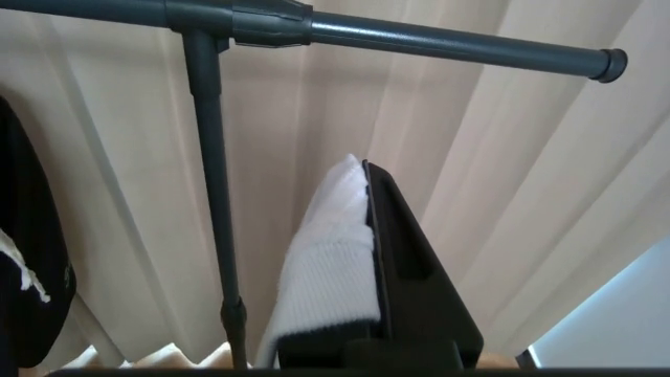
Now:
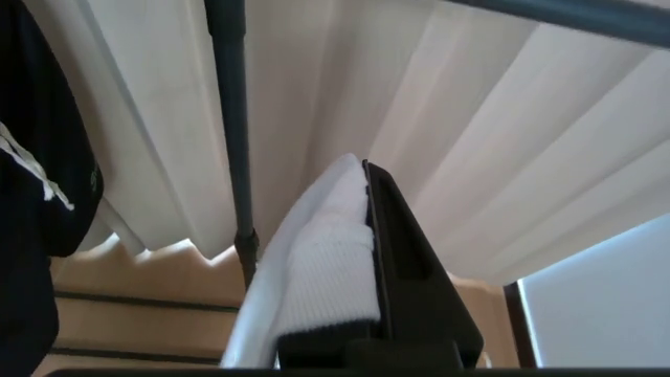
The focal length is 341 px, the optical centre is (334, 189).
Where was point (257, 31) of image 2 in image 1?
[235, 114]
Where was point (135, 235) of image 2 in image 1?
[114, 345]
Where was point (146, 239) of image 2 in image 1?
[125, 348]
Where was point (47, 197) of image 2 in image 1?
[24, 286]
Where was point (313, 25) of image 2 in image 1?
[285, 106]
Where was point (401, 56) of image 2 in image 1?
[367, 124]
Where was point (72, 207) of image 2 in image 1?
[48, 299]
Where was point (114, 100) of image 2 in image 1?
[101, 193]
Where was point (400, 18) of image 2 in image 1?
[360, 92]
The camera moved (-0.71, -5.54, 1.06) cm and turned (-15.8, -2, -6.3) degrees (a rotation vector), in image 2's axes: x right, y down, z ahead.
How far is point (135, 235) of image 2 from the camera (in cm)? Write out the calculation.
Same point in image 1: (114, 345)
Lens distortion: small
With the camera's turn undone = (114, 345) rotated by (15.8, 2, 6.3) degrees = (136, 218)
Parallax in y = 218 − 235 = -17 px
Pixels from centre = 218 − 189 = 29 px
Depth = (focal length × move down − pixels from centre × move ahead) / parallax = (341 × (-5.54) − 29 × 1.06) / (-17) = (-1889.14 − 30.74) / (-17) = -1919.88 / (-17) = 112.9 cm
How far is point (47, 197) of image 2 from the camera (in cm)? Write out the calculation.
Same point in image 1: (24, 286)
Lens distortion: too large to triangulate
Depth by eye ≈ 50.2 cm
